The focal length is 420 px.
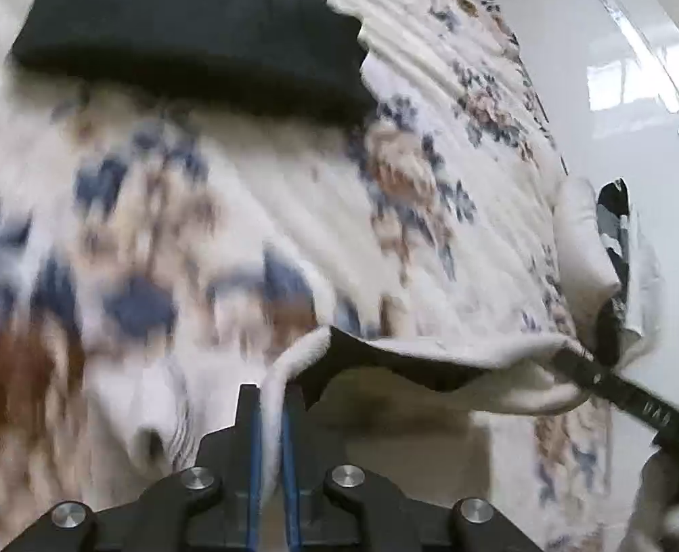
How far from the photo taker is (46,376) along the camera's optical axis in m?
0.173

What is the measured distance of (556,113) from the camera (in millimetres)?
878

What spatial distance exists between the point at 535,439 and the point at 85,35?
0.600 meters

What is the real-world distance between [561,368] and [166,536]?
215 millimetres

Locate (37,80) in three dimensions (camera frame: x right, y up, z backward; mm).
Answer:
(-194, 135, -201)

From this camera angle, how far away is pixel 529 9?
36.76 inches

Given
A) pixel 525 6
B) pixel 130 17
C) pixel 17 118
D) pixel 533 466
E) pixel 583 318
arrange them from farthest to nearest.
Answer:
pixel 525 6, pixel 583 318, pixel 533 466, pixel 130 17, pixel 17 118

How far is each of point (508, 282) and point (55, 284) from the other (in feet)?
1.570

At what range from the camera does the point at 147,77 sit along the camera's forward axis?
0.826ft

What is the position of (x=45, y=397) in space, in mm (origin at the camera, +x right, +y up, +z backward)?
(-150, -64, -169)

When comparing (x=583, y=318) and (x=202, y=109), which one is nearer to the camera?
(x=202, y=109)

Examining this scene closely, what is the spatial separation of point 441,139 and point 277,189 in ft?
0.852

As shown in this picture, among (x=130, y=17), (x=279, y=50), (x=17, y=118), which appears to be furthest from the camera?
(x=279, y=50)

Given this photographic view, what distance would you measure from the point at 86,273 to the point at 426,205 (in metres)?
0.326

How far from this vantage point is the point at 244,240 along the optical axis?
28.0 centimetres

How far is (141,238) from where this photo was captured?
0.230 m

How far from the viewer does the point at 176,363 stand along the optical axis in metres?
0.223

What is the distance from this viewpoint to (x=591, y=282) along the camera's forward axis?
575mm

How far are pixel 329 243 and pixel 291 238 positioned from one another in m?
0.036

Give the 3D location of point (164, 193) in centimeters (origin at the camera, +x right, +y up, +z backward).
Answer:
(-11.1, 5.4, -24.8)

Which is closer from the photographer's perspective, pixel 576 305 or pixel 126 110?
pixel 126 110

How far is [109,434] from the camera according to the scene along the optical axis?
18.7cm

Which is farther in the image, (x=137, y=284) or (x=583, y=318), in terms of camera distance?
(x=583, y=318)
